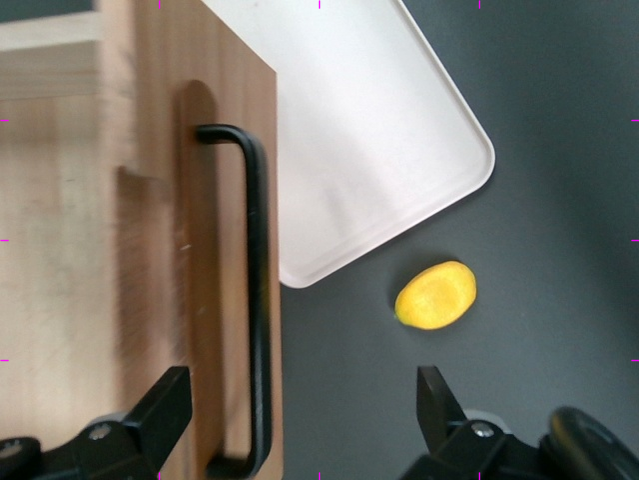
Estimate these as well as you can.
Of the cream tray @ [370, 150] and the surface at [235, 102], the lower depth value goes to the surface at [235, 102].
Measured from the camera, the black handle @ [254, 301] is 16.5 cm away.
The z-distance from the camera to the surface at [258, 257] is 16.5 cm.
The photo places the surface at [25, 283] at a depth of 25.1 cm.
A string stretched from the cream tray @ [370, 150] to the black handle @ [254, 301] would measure 29.1 cm.
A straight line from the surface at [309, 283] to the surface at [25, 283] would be 26.7 cm long.
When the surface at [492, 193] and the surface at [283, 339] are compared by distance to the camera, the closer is the surface at [492, 193].
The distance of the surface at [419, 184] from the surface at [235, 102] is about 24.2 cm.
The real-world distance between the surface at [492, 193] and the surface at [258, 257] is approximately 30.2 cm.
